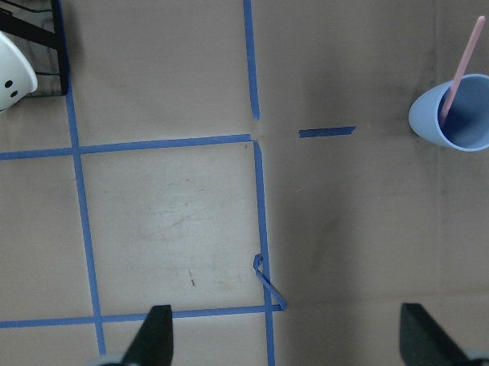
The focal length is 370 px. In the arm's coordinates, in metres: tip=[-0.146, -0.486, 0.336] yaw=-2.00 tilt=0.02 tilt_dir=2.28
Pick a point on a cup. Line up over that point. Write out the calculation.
Cup: pixel (479, 113)
Spot straight below the gripper: (270, 186)
Offset right in the image ≈ 0.236 m
Offset up in the image ≈ 0.092 m
Image right, in the arm's axes = (cos(yaw), sin(yaw)) = (cos(-2.00), sin(-2.00)) = (-0.416, -0.909)
Image up, in the arm's axes = (-sin(yaw), cos(yaw)) = (0.909, -0.416)
Move = offset right × image right + offset up × image up = 0.236 × (-0.416, -0.909) + 0.092 × (0.909, -0.416) = (-0.015, -0.253) m
Target = tip + move = (-0.146, -0.486) + (-0.015, -0.253) = (-0.161, -0.739) m
Length of the move = √((-0.015)² + (-0.253)²) = 0.253 m
Already lined up (within 0.02 m)? 0.253 ≥ 0.02, so no
